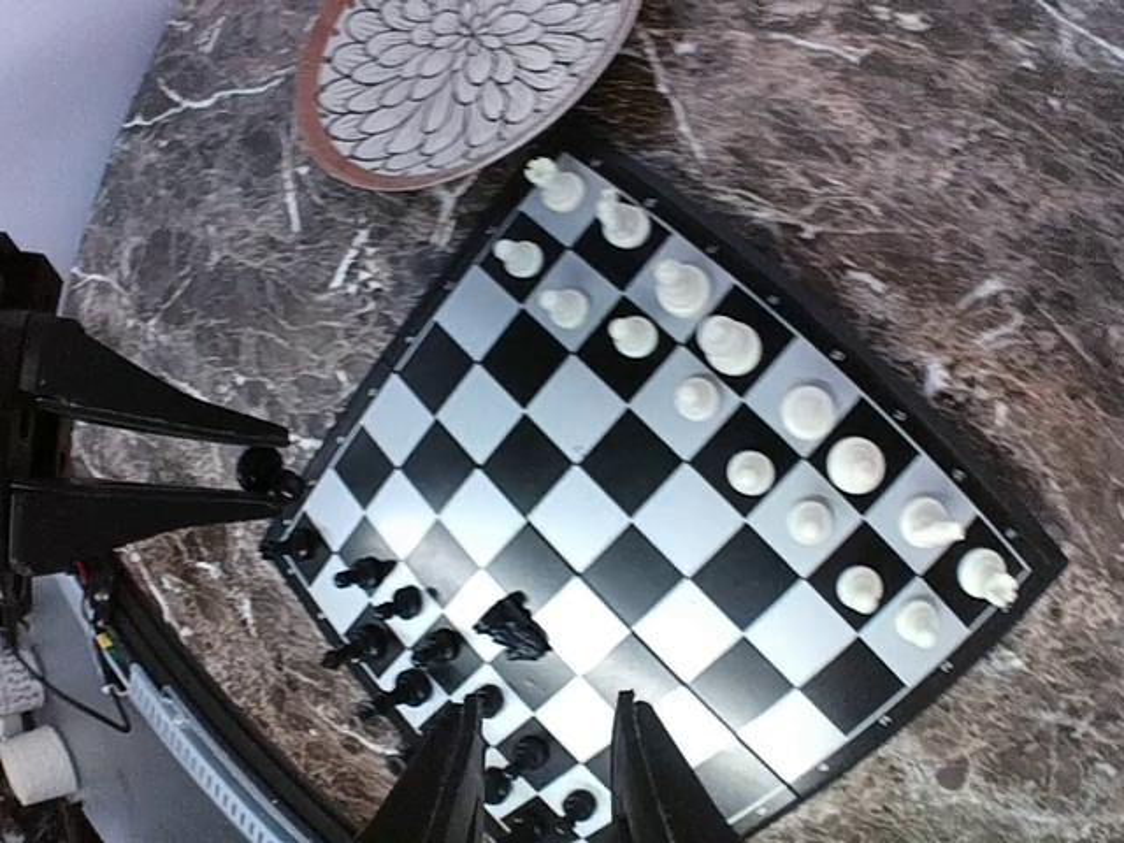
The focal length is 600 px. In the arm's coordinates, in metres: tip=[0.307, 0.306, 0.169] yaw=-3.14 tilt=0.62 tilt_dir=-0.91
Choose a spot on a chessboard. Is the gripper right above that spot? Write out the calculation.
Chessboard: at (622, 429)
Spot straight below the gripper: (695, 570)
Offset right in the picture ≈ -0.029 m
Offset up in the picture ≈ 0.054 m
Picture right, in the arm's axes = (cos(yaw), sin(yaw)) = (cos(-3.14), sin(-3.14)) = (-1.000, -0.002)
Picture up, in the arm's axes = (-sin(yaw), cos(yaw)) = (0.002, -1.000)
Move = offset right × picture right + offset up × picture up = -0.029 × (-1.000, -0.002) + 0.054 × (0.002, -1.000) = (0.029, -0.054) m
Target = tip + move = (0.307, 0.306) + (0.029, -0.054) = (0.336, 0.252) m
Distance to move = √(0.029² + (-0.054)²) = 0.061 m
Lined up (within 0.02 m)? 0.061 ≥ 0.02, so no
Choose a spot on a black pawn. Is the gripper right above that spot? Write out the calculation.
Black pawn: at (369, 571)
Spot straight below the gripper: (695, 570)
Offset right in the picture ≈ -0.154 m
Offset up in the picture ≈ -0.013 m
Picture right, in the arm's axes = (cos(yaw), sin(yaw)) = (cos(-3.14), sin(-3.14)) = (-1.000, -0.002)
Picture up, in the arm's axes = (-sin(yaw), cos(yaw)) = (0.002, -1.000)
Move = offset right × picture right + offset up × picture up = -0.154 × (-1.000, -0.002) + (-0.013) × (0.002, -1.000) = (0.154, 0.013) m
Target = tip + move = (0.307, 0.306) + (0.154, 0.013) = (0.461, 0.319) m
Distance to move = √(0.154² + 0.013²) = 0.155 m
Lined up (within 0.02 m)? 0.155 ≥ 0.02, so no
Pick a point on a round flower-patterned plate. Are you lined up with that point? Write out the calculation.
Round flower-patterned plate: at (418, 92)
Spot straight below the gripper: (695, 570)
Offset right in the picture ≈ -0.138 m
Offset up in the picture ≈ 0.238 m
Picture right, in the arm's axes = (cos(yaw), sin(yaw)) = (cos(-3.14), sin(-3.14)) = (-1.000, -0.002)
Picture up, in the arm's axes = (-sin(yaw), cos(yaw)) = (0.002, -1.000)
Move = offset right × picture right + offset up × picture up = -0.138 × (-1.000, -0.002) + 0.238 × (0.002, -1.000) = (0.138, -0.238) m
Target = tip + move = (0.307, 0.306) + (0.138, -0.238) = (0.445, 0.068) m
Distance to move = √(0.138² + (-0.238)²) = 0.275 m
Lined up (within 0.02 m)? 0.275 ≥ 0.02, so no
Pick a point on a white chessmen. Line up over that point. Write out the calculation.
White chessmen: at (559, 188)
Spot straight below the gripper: (695, 570)
Offset right in the picture ≈ -0.052 m
Offset up in the picture ≈ 0.155 m
Picture right, in the arm's axes = (cos(yaw), sin(yaw)) = (cos(-3.14), sin(-3.14)) = (-1.000, -0.002)
Picture up, in the arm's axes = (-sin(yaw), cos(yaw)) = (0.002, -1.000)
Move = offset right × picture right + offset up × picture up = -0.052 × (-1.000, -0.002) + 0.155 × (0.002, -1.000) = (0.052, -0.155) m
Target = tip + move = (0.307, 0.306) + (0.052, -0.155) = (0.359, 0.151) m
Distance to move = √(0.052² + (-0.155)²) = 0.163 m
Lined up to begin with (within 0.02 m)? 0.163 ≥ 0.02, so no
